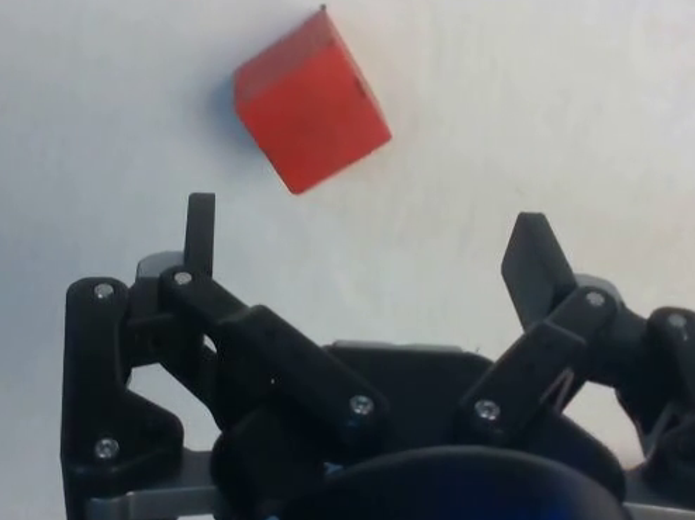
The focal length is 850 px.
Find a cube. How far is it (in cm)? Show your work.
Position in the image: (311, 100)
Edge pixels: (251, 135), (361, 71)
Span in pixels = √((361 − 251)² + (135 − 71)²) = 127 px
Physical span ≈ 5.0 cm
Depth = focal length × physical span / span in pixels = 850 × 5.0 / 127 = 33.5 cm
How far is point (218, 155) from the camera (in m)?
0.413
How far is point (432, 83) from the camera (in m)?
0.396
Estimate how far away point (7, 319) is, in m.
0.464
